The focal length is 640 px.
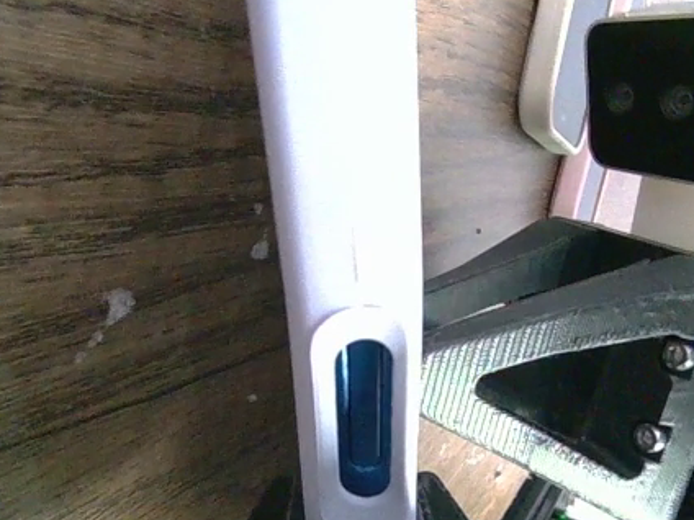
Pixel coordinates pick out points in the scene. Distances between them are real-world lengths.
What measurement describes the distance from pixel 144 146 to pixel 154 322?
0.027 meters

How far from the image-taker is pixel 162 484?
4.29 inches

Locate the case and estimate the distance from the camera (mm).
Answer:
(331, 126), 58 mm

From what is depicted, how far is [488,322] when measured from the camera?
0.134m

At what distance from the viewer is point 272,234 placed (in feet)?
0.401

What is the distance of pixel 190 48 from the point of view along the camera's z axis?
0.095m

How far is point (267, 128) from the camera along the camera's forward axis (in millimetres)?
60

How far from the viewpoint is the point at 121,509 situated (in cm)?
10.2

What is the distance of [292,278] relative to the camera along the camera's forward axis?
64 millimetres

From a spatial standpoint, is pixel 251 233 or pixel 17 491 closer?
pixel 17 491

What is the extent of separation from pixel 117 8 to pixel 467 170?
0.141m

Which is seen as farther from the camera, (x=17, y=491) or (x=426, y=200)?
(x=426, y=200)

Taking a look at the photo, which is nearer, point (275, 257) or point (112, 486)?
point (112, 486)

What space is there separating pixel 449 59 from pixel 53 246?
0.126 metres

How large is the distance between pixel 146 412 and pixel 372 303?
0.182 ft

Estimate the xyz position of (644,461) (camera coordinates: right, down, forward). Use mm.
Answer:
(69, 47, 145)

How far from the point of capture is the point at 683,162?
16.4 cm

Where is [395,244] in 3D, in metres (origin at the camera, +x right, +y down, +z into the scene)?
(0.005, -0.001, 0.063)
